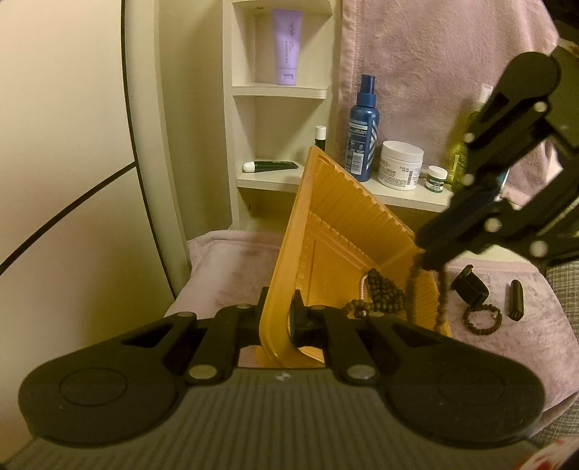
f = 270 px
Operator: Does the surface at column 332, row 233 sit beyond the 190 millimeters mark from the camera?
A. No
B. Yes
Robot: B. Yes
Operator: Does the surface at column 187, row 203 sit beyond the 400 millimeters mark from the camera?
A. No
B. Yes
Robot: B. Yes
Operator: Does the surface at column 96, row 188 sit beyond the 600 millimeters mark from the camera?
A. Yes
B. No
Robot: B. No
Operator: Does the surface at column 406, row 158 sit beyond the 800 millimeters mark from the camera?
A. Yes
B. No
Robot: B. No
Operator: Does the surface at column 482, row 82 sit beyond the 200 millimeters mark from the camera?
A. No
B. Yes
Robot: B. Yes
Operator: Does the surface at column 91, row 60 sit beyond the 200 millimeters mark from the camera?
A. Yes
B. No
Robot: A. Yes
